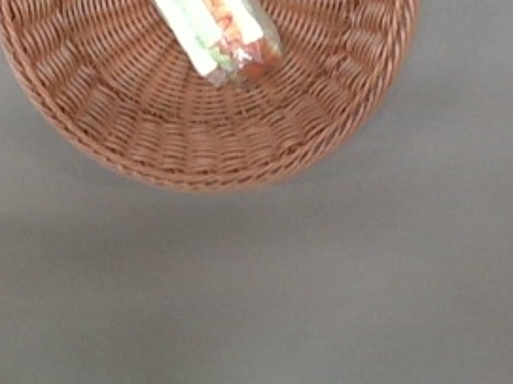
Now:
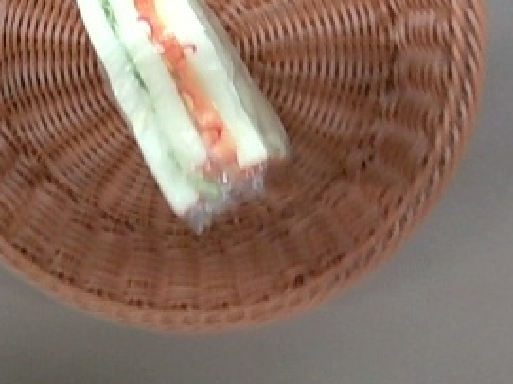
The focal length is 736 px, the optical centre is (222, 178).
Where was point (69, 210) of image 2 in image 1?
[117, 106]
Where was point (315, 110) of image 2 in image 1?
[301, 23]
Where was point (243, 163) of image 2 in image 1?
[247, 41]
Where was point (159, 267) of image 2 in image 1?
[187, 146]
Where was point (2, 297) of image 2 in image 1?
[65, 182]
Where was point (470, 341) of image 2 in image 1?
[427, 209]
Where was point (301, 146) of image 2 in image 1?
[292, 52]
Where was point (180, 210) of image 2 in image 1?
[204, 74]
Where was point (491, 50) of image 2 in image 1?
out of view
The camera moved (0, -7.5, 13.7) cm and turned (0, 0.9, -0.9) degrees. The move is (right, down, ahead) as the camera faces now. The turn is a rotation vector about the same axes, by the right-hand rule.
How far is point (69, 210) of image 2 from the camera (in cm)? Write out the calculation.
Same point in image 1: (117, 106)
Lens distortion: small
Without the rotation = (117, 106) rotated by (0, -0.9, 0.9) degrees = (106, 104)
Disparity in y = 104 - 210 = -106 px
Pixels from centre = 104 - 178 = -74 px
Depth = (focal length · move down - pixels from centre · move ahead) / disparity = (736 · (-7.5) - (-74) · 13.7) / (-106) = (-5520 - (-1013.8)) / (-106) = -4506.2 / (-106) = 42.5 cm
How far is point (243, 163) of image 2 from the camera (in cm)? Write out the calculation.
Same point in image 1: (247, 41)
Lens distortion: small
Without the rotation = (247, 41) rotated by (0, -0.9, 0.9) degrees = (238, 41)
Disparity in y = 41 - 163 = -122 px
Pixels from centre = 41 - 178 = -137 px
Depth = (focal length · move down - pixels from centre · move ahead) / disparity = (736 · (-7.5) - (-137) · 13.7) / (-122) = (-5520 - (-1876.9)) / (-122) = -3643.1 / (-122) = 29.9 cm
